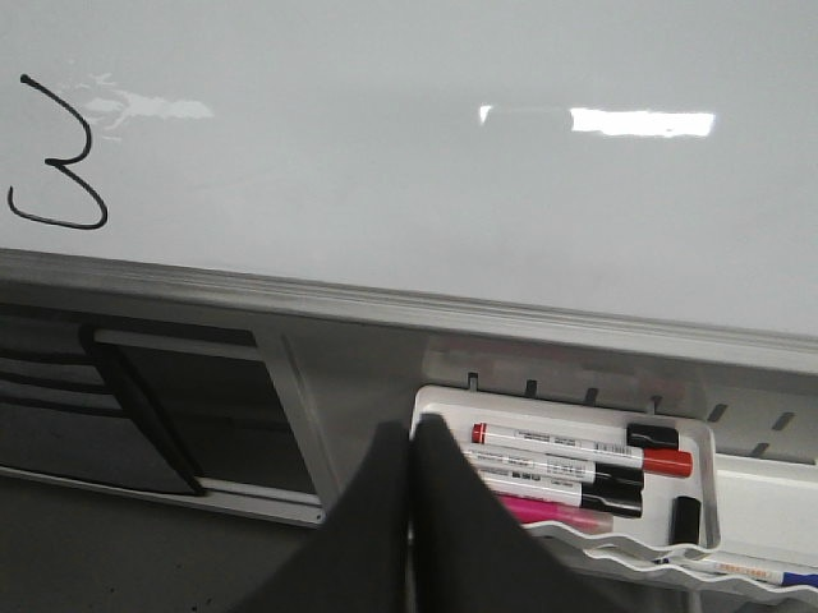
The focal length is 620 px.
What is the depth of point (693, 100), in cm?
27.0
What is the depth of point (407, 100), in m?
0.293
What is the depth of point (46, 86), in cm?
32.7
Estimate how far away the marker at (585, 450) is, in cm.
40.0
